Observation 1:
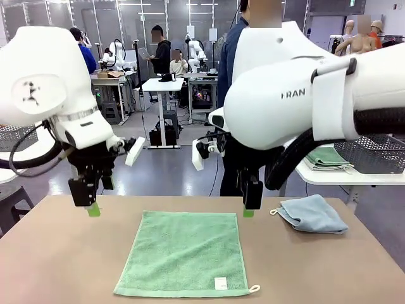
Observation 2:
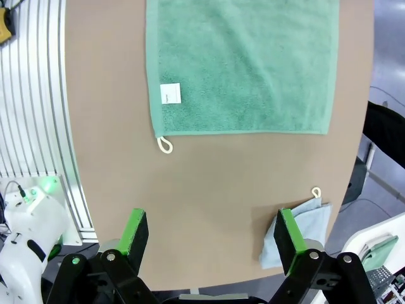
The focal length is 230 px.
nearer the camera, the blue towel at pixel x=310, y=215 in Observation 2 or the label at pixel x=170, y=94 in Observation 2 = The label.
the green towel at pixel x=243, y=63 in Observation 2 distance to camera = 34 cm.
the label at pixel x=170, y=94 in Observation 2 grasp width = 3 cm.
